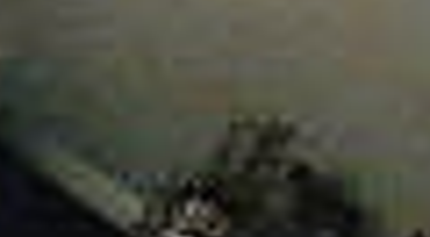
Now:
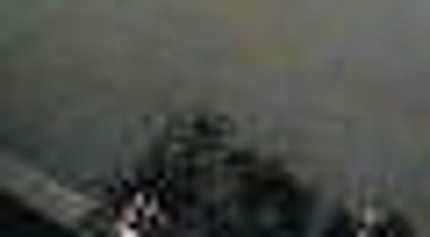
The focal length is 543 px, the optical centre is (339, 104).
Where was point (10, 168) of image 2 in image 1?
[68, 164]
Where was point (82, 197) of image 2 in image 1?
[139, 198]
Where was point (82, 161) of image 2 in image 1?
[141, 162]
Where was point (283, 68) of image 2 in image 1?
[353, 84]
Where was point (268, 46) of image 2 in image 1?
[340, 61]
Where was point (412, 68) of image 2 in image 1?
out of view
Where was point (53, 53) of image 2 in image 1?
[121, 53]
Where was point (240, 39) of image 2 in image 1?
[311, 52]
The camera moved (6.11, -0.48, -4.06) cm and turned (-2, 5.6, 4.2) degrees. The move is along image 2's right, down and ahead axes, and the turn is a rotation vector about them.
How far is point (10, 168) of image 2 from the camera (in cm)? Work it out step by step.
Same point in image 1: (68, 164)
Lens distortion: too large to triangulate
Estimated depth ≈ 273.6 cm
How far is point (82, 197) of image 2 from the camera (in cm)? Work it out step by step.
Same point in image 1: (139, 198)
Lens distortion: too large to triangulate
Estimated depth ≈ 267.7 cm
